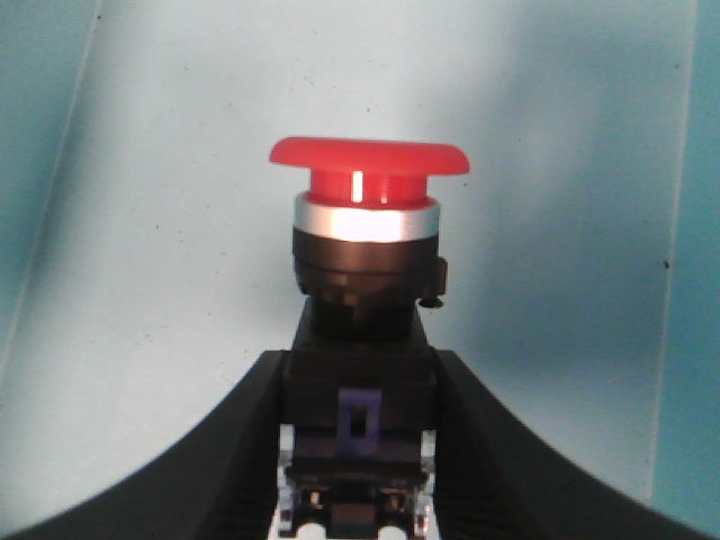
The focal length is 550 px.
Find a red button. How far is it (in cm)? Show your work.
Pixel: (356, 173)
Opposite edges: (367, 207), (370, 141)
Size in pixels = sqrt((370 - 367)^2 + (207 - 141)^2) = 66 px
True size: about 1.1 cm
Distance = focal length * true size / size in pixels = 550 * 1.1 / 66 = 9.2 cm
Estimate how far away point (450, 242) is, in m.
0.21
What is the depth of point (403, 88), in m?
0.22
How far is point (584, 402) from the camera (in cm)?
20.4
